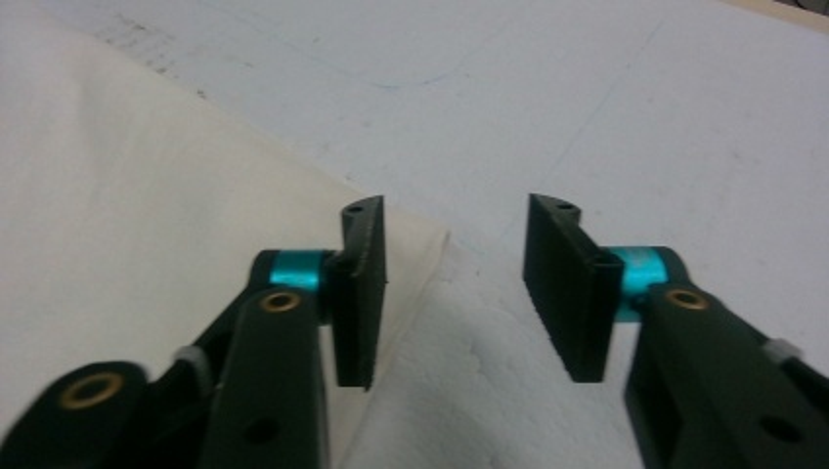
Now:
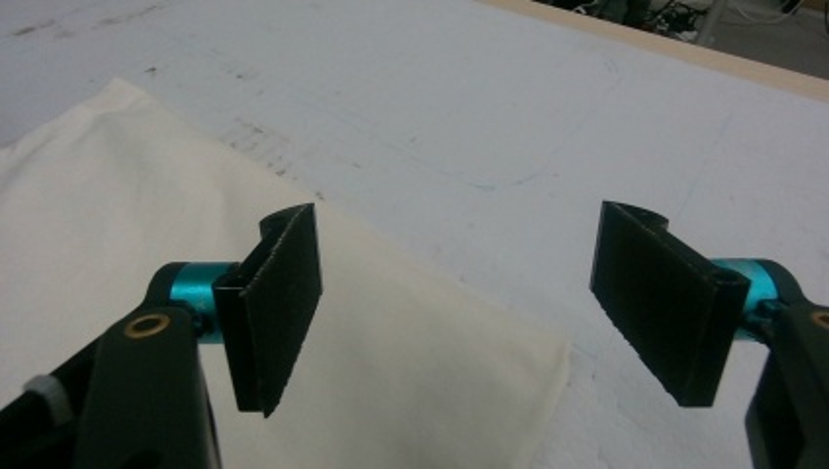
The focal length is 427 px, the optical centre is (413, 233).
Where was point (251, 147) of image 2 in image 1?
[129, 44]
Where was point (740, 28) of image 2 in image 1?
out of view
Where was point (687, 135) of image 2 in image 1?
[613, 41]
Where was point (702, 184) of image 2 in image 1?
[622, 87]
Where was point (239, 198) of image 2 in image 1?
[106, 95]
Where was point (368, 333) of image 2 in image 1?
[231, 230]
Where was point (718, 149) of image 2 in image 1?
[643, 54]
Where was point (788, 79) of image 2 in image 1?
out of view
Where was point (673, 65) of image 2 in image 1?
out of view
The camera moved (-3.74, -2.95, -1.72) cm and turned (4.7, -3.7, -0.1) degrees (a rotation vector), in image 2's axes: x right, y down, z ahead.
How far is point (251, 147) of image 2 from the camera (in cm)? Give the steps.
Same point in image 1: (129, 44)
Lens distortion: small
With the camera's turn undone = (129, 44) rotated by (-4.7, 3.7, 0.1) degrees = (175, 90)
Shift in x = 175 − 251 = -76 px
Pixels from centre = 175 − 413 = -238 px
Depth = (focal length × move right − pixels from centre × move ahead) ÷ shift = (427 × (-3.74) − (-238) × (-1.72)) ÷ (-76) = (-1596.98 − 409.36) ÷ (-76) = -2006.34 ÷ (-76) = 26.4 cm
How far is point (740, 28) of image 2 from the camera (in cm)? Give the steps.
Same point in image 1: out of view, so can't triangulate
Estimated depth ≈ 165.9 cm
